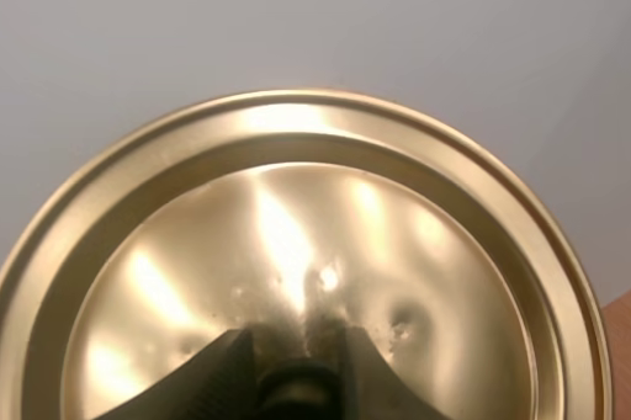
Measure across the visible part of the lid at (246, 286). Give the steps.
True size ~ 16.1 cm
Opposite edges: (7, 261), (600, 324)
Size in pixels = sqrt((600 - 7)**2 + (324 - 261)**2) = 596 px
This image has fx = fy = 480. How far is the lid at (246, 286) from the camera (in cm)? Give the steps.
Distance from the camera = focal length * true size / size in pixels = 480 * 16.1 / 596 = 13.0 cm
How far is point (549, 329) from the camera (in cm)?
13.5
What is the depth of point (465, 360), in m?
0.142
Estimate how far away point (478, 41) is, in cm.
36.7
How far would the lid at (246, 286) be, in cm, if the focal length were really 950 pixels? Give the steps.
Distance from the camera = focal length * true size / size in pixels = 950 * 16.1 / 596 = 25.7 cm
